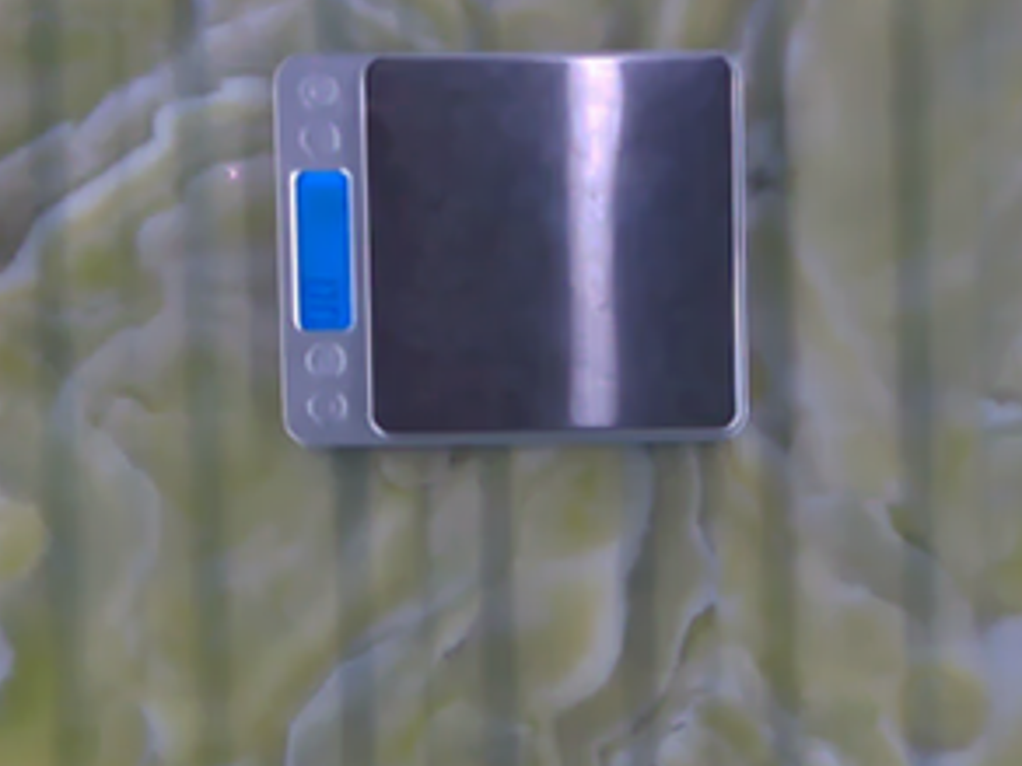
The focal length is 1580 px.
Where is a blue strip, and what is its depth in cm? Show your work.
Location: (320, 183)
Edge pixels: (323, 173), (323, 330)
Span in the image = 330 − 173 = 157 px
Actual span ≈ 4.3 cm
Depth = focal length × actual span ÷ span in the image = 1580 × 4.3 ÷ 157 = 43.3 cm
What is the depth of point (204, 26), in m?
0.44
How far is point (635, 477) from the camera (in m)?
0.45
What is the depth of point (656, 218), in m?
0.43
